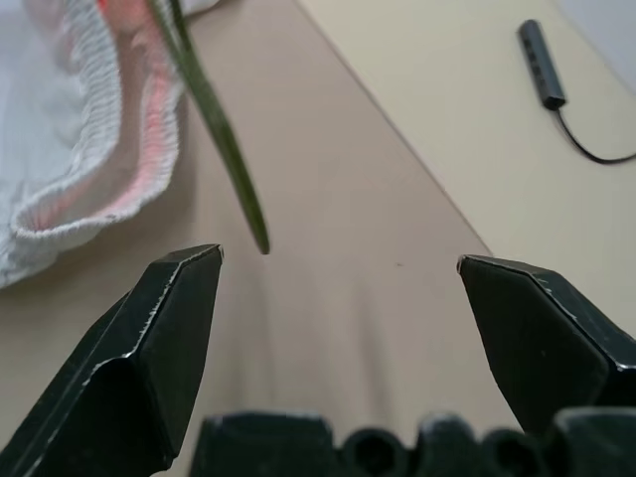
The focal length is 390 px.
Question: Find the real distance, not the image one, between pixel (266, 374) and pixel (443, 201). Give it in cm.
Answer: As the crow flies, pixel (266, 374) to pixel (443, 201) is 17.8 centimeters.

Question: Say the depth of pixel (266, 374). Give it in cm.
Answer: Along the camera's viewing axis, pixel (266, 374) is 18.7 centimeters out.

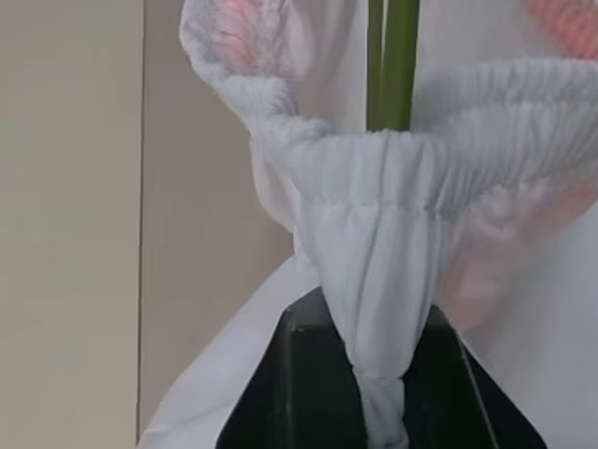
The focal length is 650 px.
Question: Find the real distance, not the image one, between pixel (61, 258) and pixel (113, 384). Give it in cm.
Answer: As the crow flies, pixel (61, 258) to pixel (113, 384) is 9.1 centimeters.

Question: Say the depth of pixel (113, 384). Give it in cm.
Answer: Along the camera's viewing axis, pixel (113, 384) is 29.9 centimeters out.

